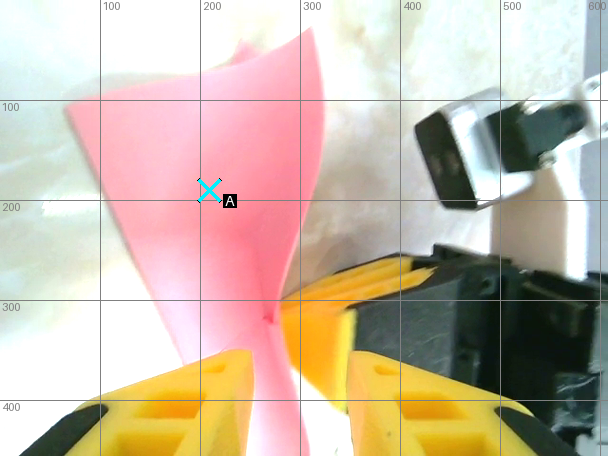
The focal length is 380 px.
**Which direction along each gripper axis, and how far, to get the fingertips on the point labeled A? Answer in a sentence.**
That's 3.4 centimeters left, 2.5 centimeters up and 6.0 centimeters forward.

